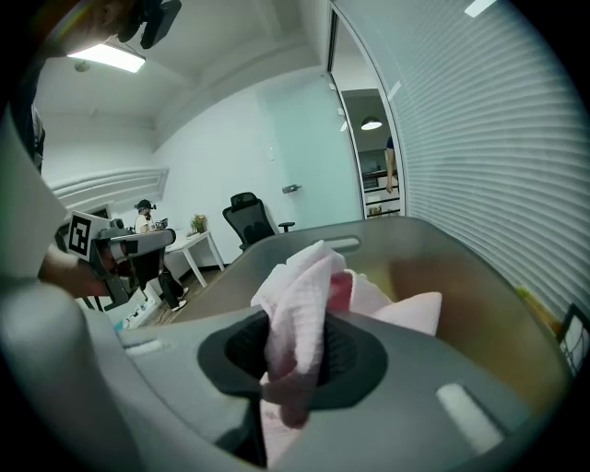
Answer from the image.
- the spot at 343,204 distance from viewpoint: 1.69 metres
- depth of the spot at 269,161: 1.63 metres
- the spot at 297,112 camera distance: 1.34 metres
